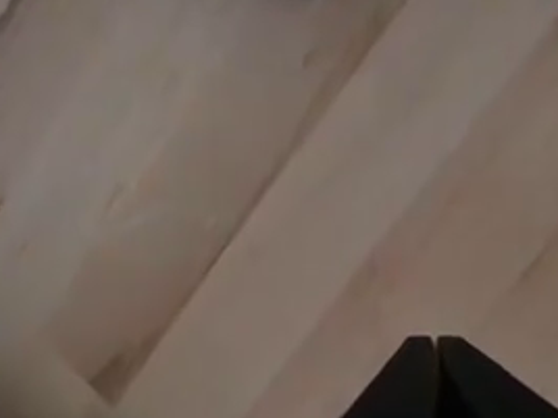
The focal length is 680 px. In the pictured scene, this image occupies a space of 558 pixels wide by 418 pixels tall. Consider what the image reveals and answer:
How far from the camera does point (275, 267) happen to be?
26.2 cm

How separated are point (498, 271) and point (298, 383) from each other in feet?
0.29

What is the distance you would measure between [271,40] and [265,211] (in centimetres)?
6.4

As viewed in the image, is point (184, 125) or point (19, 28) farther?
point (19, 28)

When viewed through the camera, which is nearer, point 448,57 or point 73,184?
point 448,57

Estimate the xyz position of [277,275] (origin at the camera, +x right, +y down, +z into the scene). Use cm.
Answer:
(0.0, 2.6, 26.2)

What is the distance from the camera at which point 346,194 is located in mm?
252

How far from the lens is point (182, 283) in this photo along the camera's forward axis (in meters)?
0.28

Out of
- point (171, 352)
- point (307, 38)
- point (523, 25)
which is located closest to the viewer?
point (523, 25)

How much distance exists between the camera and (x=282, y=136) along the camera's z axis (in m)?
0.26

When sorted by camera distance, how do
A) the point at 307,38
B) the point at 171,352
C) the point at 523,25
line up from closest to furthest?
1. the point at 523,25
2. the point at 307,38
3. the point at 171,352

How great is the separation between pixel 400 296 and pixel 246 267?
0.06 meters

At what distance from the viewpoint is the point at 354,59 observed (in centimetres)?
25.0

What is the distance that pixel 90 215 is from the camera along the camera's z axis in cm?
29.0

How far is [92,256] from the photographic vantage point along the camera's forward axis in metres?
0.29

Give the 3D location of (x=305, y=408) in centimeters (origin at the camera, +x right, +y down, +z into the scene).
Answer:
(1.0, 7.8, 26.0)

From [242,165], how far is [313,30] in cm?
5.7

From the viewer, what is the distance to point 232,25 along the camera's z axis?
0.27 m

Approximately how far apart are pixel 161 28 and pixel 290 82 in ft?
0.19

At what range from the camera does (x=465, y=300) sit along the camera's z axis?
0.24 m

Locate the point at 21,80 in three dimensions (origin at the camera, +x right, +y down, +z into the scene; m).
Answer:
(-0.105, -0.053, 0.299)

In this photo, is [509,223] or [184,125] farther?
[184,125]
